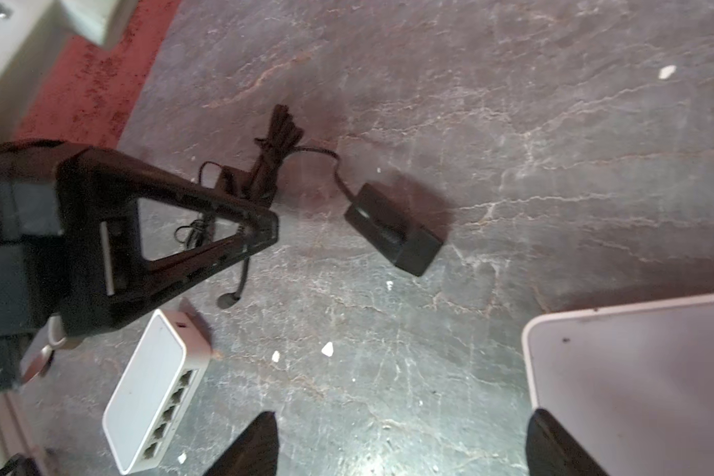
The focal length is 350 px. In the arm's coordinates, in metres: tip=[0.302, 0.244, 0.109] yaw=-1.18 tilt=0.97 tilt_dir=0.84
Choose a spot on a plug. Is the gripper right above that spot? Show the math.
Plug: at (229, 298)
Spot straight below the gripper: (495, 406)
Gap right in the picture ≈ -0.200 m
Gap up in the picture ≈ 0.067 m
Picture right, in the arm's axes = (cos(yaw), sin(yaw)) = (cos(-1.18), sin(-1.18)) = (0.381, -0.925)
Picture up, in the arm's axes = (-sin(yaw), cos(yaw)) = (0.925, 0.381)
Move = gap right × picture right + gap up × picture up = -0.200 × (0.381, -0.925) + 0.067 × (0.925, 0.381) = (-0.014, 0.211) m
New position = tip + move = (0.302, 0.244) + (-0.014, 0.211) = (0.288, 0.455) m
Length of the move = √((-0.014)² + 0.211²) = 0.211 m
Lined up (within 0.02 m)? 0.211 ≥ 0.02, so no
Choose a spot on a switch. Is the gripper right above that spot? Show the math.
Switch: at (153, 394)
Spot straight below the gripper: (495, 406)
Gap right in the picture ≈ -0.265 m
Gap up in the picture ≈ 0.001 m
Picture right, in the arm's axes = (cos(yaw), sin(yaw)) = (cos(-1.18), sin(-1.18)) = (0.381, -0.925)
Picture up, in the arm's axes = (-sin(yaw), cos(yaw)) = (0.925, 0.381)
Move = gap right × picture right + gap up × picture up = -0.265 × (0.381, -0.925) + 0.001 × (0.925, 0.381) = (-0.100, 0.246) m
New position = tip + move = (0.302, 0.244) + (-0.100, 0.246) = (0.202, 0.490) m
Length of the move = √((-0.100)² + 0.246²) = 0.266 m
Lined up (within 0.02 m)? 0.266 ≥ 0.02, so no
